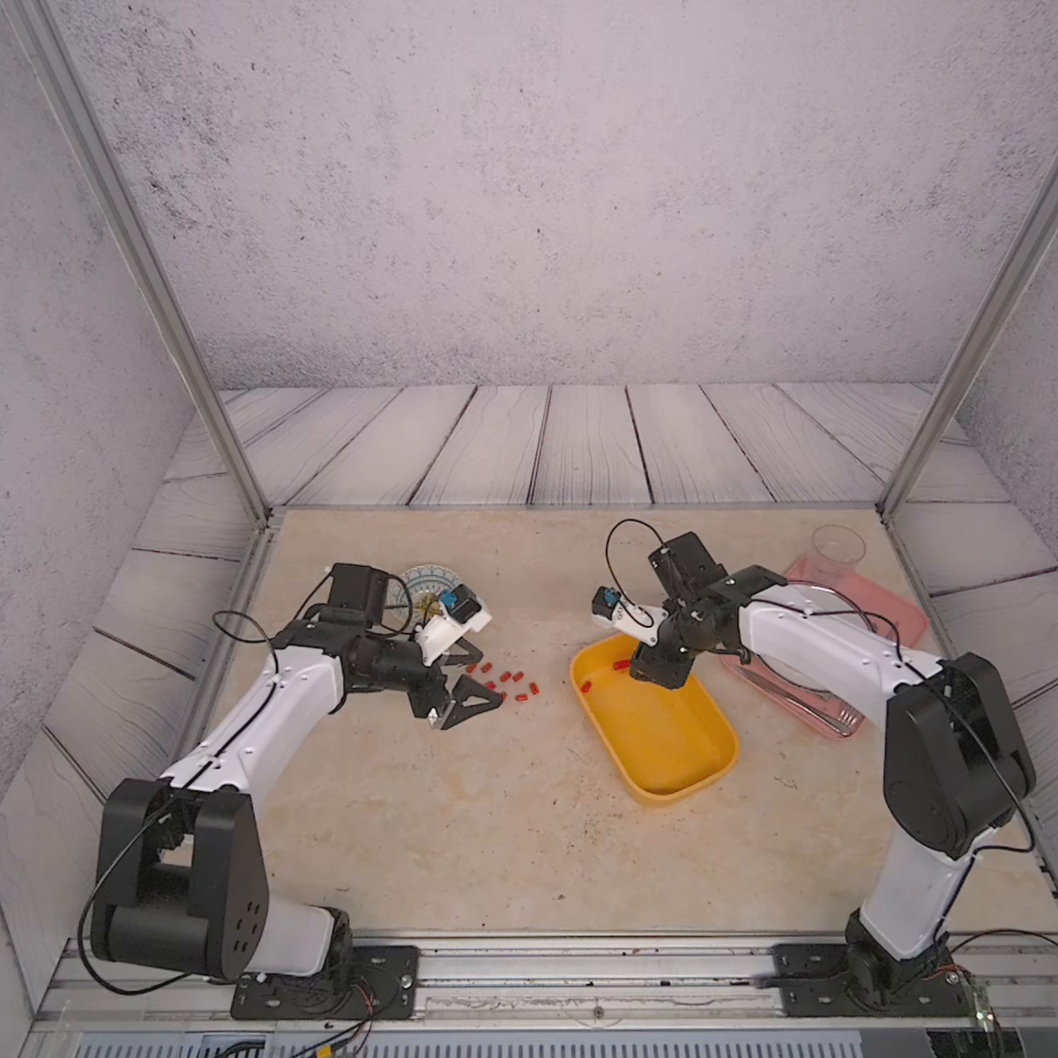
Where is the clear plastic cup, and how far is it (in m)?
(838, 551), 1.103 m
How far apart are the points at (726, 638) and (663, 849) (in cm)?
33.7
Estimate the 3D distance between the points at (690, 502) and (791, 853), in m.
0.644
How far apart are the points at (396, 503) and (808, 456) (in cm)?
76.5
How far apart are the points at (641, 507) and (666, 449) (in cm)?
13.3
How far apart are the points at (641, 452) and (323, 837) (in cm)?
78.5
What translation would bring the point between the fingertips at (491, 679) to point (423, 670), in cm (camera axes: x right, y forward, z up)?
-7.0, -7.6, 2.4
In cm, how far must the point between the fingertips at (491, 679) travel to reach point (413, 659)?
11.8
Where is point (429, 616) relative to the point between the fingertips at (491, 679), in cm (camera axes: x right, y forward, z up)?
-6.2, -8.4, 8.4
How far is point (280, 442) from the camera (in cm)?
116.3
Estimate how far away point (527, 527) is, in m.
1.216
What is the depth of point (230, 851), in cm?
46.6
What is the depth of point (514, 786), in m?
0.899
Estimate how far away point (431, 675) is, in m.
0.730
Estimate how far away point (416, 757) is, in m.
0.927
